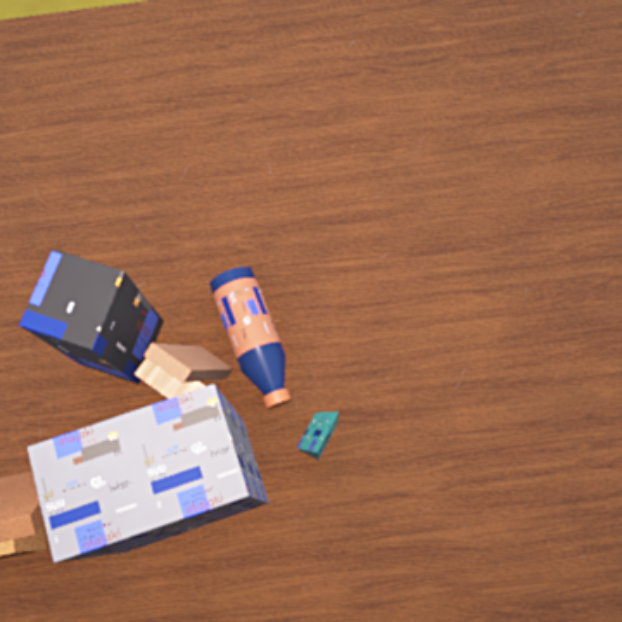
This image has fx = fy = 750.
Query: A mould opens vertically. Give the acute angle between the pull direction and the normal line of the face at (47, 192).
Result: 0 deg
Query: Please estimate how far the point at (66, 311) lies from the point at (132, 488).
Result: 198 mm
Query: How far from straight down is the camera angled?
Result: 16 deg
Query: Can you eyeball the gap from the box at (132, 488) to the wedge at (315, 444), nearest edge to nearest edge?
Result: 49 mm
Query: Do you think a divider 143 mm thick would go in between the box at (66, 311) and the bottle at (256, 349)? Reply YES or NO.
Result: NO
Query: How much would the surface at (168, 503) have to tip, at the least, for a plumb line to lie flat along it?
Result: 90 deg
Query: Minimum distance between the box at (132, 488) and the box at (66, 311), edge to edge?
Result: 81 mm
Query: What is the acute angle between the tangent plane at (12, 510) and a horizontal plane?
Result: 66 deg
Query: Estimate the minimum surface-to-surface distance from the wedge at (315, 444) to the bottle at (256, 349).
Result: 35 mm
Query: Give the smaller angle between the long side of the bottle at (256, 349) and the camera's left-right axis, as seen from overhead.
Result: 69 deg
